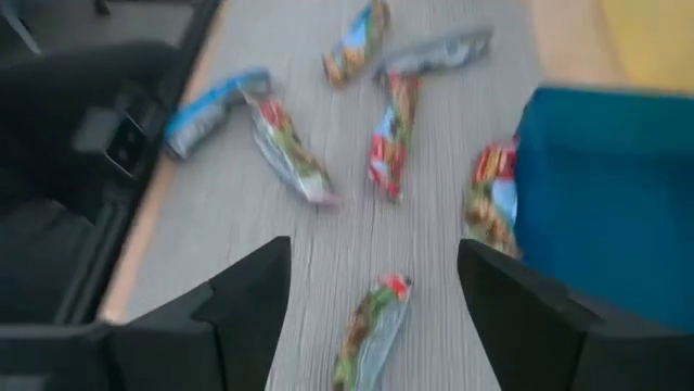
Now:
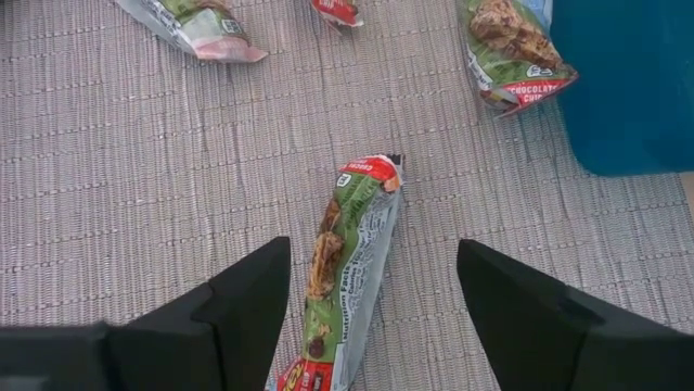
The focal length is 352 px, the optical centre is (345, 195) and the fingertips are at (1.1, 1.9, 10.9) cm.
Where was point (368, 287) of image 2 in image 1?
[375, 361]
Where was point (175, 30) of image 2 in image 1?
[297, 182]
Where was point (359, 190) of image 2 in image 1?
[382, 295]
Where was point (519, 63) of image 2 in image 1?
[491, 241]
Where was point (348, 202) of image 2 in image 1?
[375, 301]
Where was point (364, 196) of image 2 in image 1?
[385, 299]
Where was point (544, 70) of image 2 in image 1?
[505, 247]
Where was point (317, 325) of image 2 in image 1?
[341, 373]
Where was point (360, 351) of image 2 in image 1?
out of view
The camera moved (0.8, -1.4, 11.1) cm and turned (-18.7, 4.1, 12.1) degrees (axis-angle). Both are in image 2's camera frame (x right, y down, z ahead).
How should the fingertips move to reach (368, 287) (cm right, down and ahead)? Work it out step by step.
Same point in image 1: (375, 361)
Lens distortion: small
With the camera's turn undone = (375, 361) rotated by (18.7, -4.1, -12.1) degrees = (368, 229)
Shift in y = 229 - 287 = -58 px
Pixels from centre = 229 - 195 = 34 px
Depth = (focal length * move down - pixels from centre * move ahead) / shift = (352 * (-1.4) - 34 * 11.1) / (-58) = (-492.8 - 377.4) / (-58) = -870.2 / (-58) = 15.0 cm
Right of the camera = (x - centre x) * depth / focal length = (368 - 345) * 15.0 / 352 = 1.0 cm
Down from the camera = (y - centre y) * depth / focal length = (287 - 195) * 15.0 / 352 = 3.9 cm
From the fingertips = (right, down, depth) - fingertips = (1.0, 3.9, 15.0) - (1.1, 1.9, 10.9) = (-0.1, 2.0, 4.1) cm
Between the fingers? no
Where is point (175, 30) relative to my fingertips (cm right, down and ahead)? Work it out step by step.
Same point in image 1: (297, 182)
Lens distortion: small
With the camera's turn undone = (297, 182) rotated by (18.7, -4.1, -12.1) degrees = (252, 76)
Shift in x = 252 - 175 = 77 px
Pixels from centre = 252 - 345 = -93 px
Depth = (focal length * move right - pixels from centre * move ahead) / shift = (352 * 0.8 - (-93) * 11.1) / 77 = (281.6 - (-1032.3)) / 77 = 1313.9 / 77 = 17.1 cm
Right of the camera = (x - centre x) * depth / focal length = (175 - 345) * 17.1 / 352 = -8.3 cm
Down from the camera = (y - centre y) * depth / focal length = (30 - 195) * 17.1 / 352 = -8.0 cm
From the fingertips = (right, down, depth) - fingertips = (-8.3, -8.0, 17.1) - (1.1, 1.9, 10.9) = (-9.4, -9.9, 6.2) cm
Between the fingers? no
